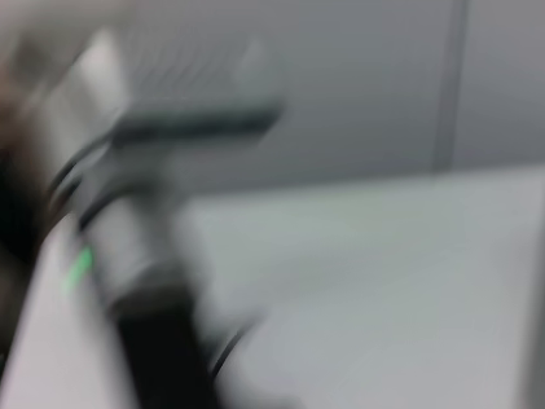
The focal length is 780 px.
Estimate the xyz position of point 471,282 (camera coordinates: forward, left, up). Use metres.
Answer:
(0.639, -0.164, -0.065)

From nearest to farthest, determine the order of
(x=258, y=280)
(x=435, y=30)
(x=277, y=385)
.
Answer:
(x=277, y=385), (x=258, y=280), (x=435, y=30)

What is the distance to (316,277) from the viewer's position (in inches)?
25.94

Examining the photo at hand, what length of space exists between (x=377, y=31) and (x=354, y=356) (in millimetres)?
342

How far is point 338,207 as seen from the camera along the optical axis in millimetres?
741

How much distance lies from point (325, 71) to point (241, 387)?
0.358 metres

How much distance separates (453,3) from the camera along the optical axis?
0.751 metres

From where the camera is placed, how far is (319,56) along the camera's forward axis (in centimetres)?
78.5

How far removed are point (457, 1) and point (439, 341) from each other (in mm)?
343

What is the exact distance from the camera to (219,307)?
63.9 centimetres

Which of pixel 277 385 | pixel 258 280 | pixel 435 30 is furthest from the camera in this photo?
pixel 435 30

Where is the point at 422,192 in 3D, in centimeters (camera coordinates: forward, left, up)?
(75.3, -14.5, 1.2)

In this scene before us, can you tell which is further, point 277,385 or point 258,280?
point 258,280

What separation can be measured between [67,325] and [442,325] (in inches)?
11.71

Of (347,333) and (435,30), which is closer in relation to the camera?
(347,333)

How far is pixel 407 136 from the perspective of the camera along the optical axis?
32.75 inches

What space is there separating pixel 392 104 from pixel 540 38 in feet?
0.516

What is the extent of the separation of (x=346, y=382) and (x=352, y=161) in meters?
0.337

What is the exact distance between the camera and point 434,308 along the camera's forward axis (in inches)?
24.33

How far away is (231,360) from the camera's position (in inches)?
23.25

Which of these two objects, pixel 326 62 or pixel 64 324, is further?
pixel 326 62

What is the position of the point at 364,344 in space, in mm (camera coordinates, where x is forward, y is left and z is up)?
(591, -70, -107)

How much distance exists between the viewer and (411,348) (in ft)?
1.918
